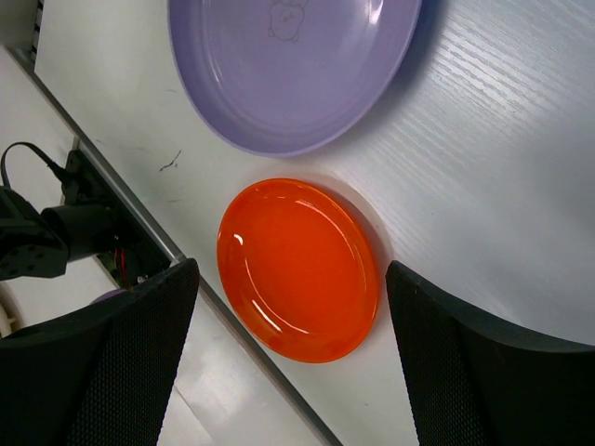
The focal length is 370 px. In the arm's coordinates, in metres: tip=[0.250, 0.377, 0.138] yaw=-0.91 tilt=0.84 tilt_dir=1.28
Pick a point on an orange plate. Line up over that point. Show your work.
Orange plate: at (297, 269)
Where the gripper would land: (395, 216)
Offset right in the image: about -0.075 m
Offset up in the image: about -0.051 m
Image right, in the arm's axes = (cos(yaw), sin(yaw)) = (cos(-0.91), sin(-0.91)) = (0.614, -0.790)
Image up, in the arm's axes = (-sin(yaw), cos(yaw)) = (0.790, 0.614)
Move = offset right * image right + offset up * image up = -0.075 * (0.614, -0.790) + (-0.051) * (0.790, 0.614) = (-0.086, 0.028) m
Target = tip + move = (0.250, 0.377) + (-0.086, 0.028) = (0.164, 0.405) m
Distance to move = sqrt((-0.086)^2 + 0.028^2) = 0.090 m
Lined up before moving (within 0.02 m)? 0.090 >= 0.02, so no
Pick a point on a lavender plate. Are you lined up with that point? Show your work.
Lavender plate: at (288, 75)
Where the gripper would land: (395, 216)
Offset right in the image: about -0.083 m
Offset up in the image: about 0.097 m
Image right, in the arm's axes = (cos(yaw), sin(yaw)) = (cos(-0.91), sin(-0.91)) = (0.614, -0.790)
Image up, in the arm's axes = (-sin(yaw), cos(yaw)) = (0.790, 0.614)
Move = offset right * image right + offset up * image up = -0.083 * (0.614, -0.790) + 0.097 * (0.790, 0.614) = (0.026, 0.125) m
Target = tip + move = (0.250, 0.377) + (0.026, 0.125) = (0.276, 0.502) m
Distance to move = sqrt(0.026^2 + 0.125^2) = 0.128 m
Lined up (within 0.02 m)? 0.128 >= 0.02, so no
